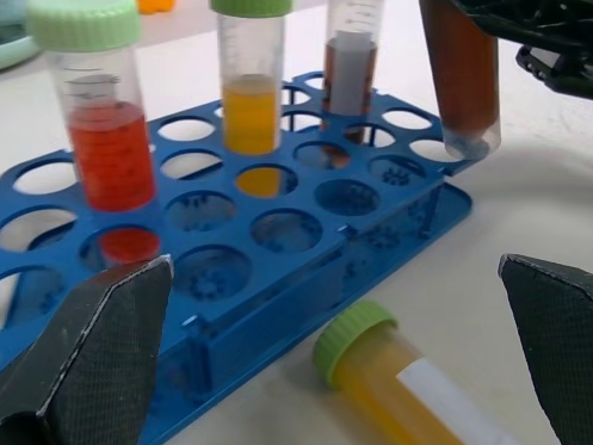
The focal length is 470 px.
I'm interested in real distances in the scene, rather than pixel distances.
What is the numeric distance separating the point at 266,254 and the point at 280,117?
83 mm

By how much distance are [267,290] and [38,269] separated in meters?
0.080

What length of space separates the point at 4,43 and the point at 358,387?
0.442 meters

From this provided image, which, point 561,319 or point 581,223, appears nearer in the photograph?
point 561,319

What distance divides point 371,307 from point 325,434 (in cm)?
4.7

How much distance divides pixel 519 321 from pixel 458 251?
155mm

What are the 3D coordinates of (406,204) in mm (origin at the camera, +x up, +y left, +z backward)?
(7, -47, -202)

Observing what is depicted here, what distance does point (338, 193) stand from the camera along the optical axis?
0.212 meters

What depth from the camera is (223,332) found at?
0.497 ft

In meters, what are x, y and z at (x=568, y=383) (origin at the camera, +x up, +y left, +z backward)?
(-0.027, -0.045, -0.076)

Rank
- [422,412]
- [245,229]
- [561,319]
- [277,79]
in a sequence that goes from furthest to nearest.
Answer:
1. [277,79]
2. [245,229]
3. [422,412]
4. [561,319]

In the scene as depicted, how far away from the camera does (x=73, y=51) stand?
144 millimetres

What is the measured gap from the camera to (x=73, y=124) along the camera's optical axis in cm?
16.4

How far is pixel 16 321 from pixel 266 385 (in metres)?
0.106

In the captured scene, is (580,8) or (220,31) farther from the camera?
(220,31)

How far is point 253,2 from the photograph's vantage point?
0.594 ft

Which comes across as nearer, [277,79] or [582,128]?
[277,79]

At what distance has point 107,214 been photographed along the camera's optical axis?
0.601ft

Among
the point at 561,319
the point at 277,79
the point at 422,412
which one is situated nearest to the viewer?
the point at 561,319

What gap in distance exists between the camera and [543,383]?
8.4 cm

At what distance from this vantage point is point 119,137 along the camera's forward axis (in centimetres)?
16.8

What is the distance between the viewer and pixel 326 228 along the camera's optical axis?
0.182 m

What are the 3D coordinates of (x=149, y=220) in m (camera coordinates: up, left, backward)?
(0.001, 0.056, -0.181)
